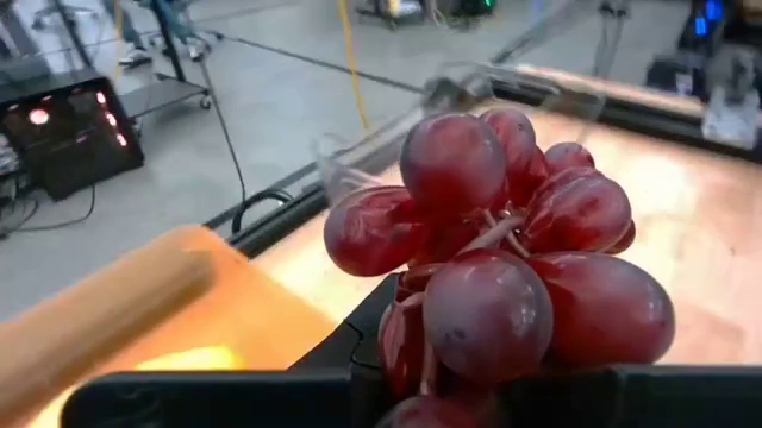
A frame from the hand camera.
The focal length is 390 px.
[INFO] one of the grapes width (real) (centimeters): 2.1
